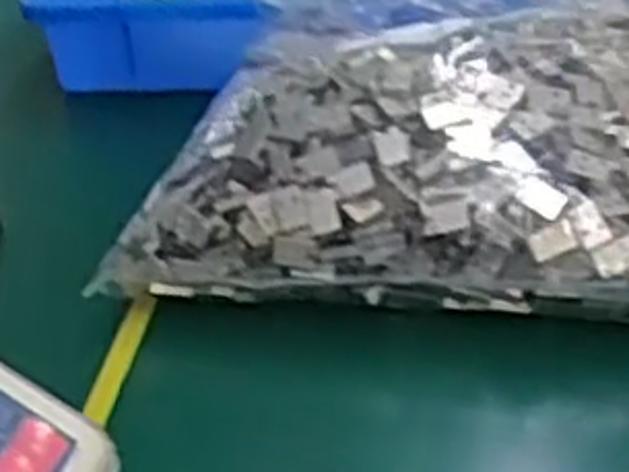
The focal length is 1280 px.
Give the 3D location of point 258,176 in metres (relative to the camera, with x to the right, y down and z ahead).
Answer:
(-0.023, -0.025, 0.536)

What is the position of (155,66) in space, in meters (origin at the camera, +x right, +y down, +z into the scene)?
(-0.090, -0.096, 0.727)

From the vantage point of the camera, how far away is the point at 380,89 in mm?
544

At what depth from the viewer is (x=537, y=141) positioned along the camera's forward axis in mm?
520

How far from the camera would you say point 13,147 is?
0.992 meters

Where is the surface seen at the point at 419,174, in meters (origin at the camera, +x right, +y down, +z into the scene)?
(0.043, -0.025, 0.518)

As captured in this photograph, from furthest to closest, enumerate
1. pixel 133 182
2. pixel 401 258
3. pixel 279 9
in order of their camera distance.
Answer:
pixel 133 182
pixel 279 9
pixel 401 258

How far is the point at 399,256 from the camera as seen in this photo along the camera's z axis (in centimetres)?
51.6

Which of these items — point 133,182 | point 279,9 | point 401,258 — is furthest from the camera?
point 133,182

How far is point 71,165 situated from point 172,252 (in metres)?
0.438

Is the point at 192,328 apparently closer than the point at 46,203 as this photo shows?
Yes

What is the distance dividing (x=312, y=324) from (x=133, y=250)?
8.2cm

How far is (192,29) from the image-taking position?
703 millimetres

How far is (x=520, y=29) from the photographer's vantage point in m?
0.575

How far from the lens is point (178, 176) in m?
0.553

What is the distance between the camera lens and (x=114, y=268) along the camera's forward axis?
53.9cm

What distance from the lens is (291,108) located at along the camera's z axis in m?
0.557

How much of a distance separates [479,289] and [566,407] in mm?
61

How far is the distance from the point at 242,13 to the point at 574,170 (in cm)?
24.7

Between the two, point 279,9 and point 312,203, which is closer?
point 312,203

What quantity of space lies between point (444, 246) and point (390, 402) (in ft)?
0.227

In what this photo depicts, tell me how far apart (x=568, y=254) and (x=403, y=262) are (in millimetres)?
66

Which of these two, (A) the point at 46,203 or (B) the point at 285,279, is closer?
(B) the point at 285,279
